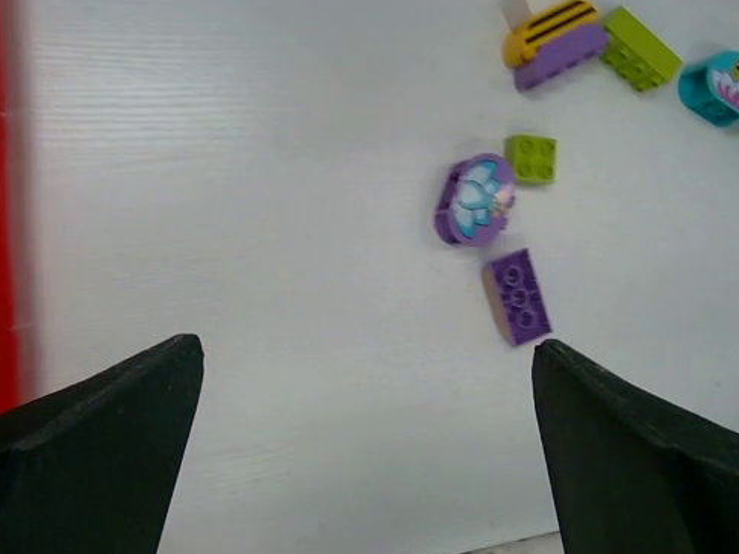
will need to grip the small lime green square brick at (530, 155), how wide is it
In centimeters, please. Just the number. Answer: 3.3
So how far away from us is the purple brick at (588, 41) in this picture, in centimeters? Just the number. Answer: 39.9
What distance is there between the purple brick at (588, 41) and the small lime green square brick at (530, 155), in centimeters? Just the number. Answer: 8.5
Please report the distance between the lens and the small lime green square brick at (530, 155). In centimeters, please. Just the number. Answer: 40.6
